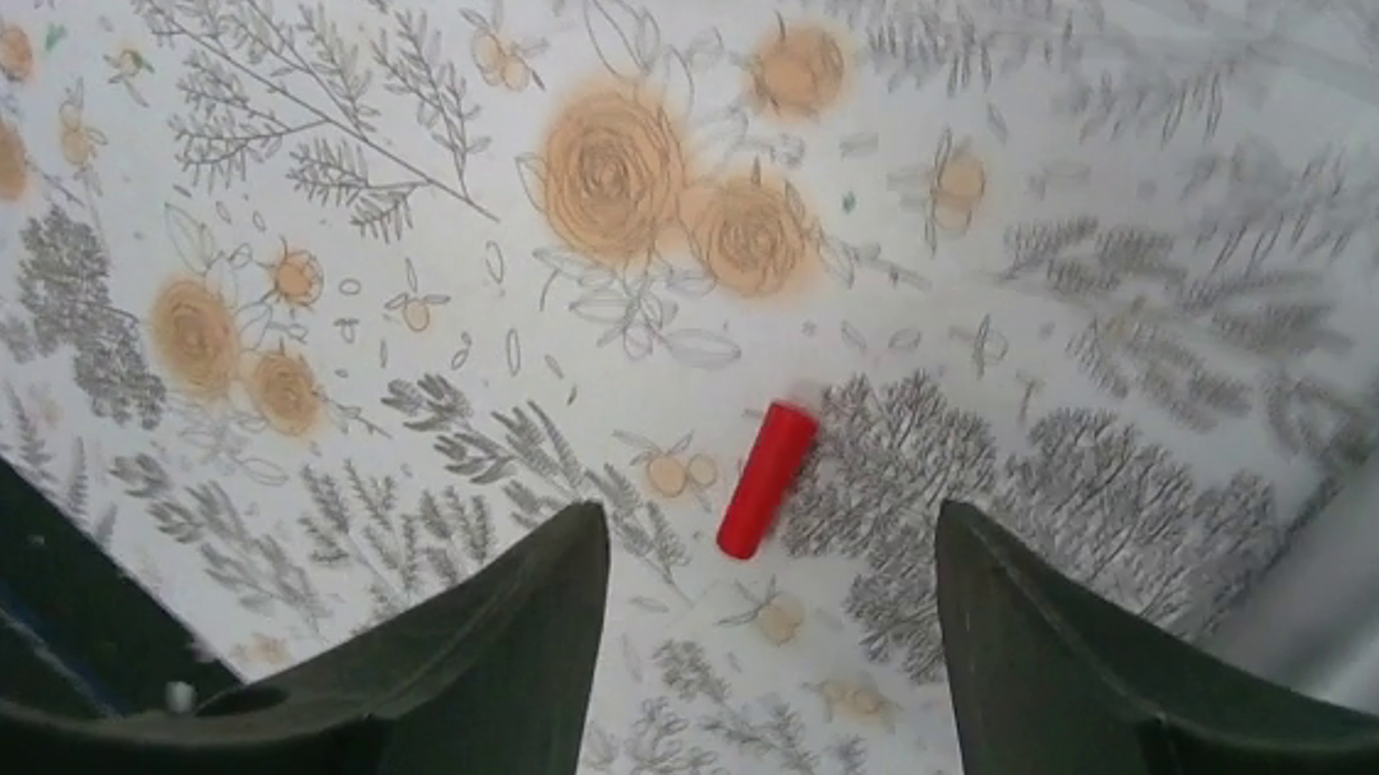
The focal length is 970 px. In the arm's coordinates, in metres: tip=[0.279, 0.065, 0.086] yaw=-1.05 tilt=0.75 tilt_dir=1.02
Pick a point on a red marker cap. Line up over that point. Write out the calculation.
Red marker cap: at (788, 430)
Going straight down, the gripper lands at: (923, 407)
Error right in the picture ≈ -0.028 m
Error up in the picture ≈ -0.005 m
Picture right, in the arm's axes = (cos(yaw), sin(yaw)) = (cos(-1.05), sin(-1.05)) = (0.498, -0.867)
Picture up, in the arm's axes = (-sin(yaw), cos(yaw)) = (0.867, 0.498)
Move = error right × picture right + error up × picture up = -0.028 × (0.498, -0.867) + (-0.005) × (0.867, 0.498) = (-0.018, 0.022) m
Goal = tip + move = (0.279, 0.065) + (-0.018, 0.022) = (0.261, 0.087) m
Length of the move = √((-0.018)² + 0.022²) = 0.028 m
Already lined up (within 0.02 m)? 0.028 ≥ 0.02, so no
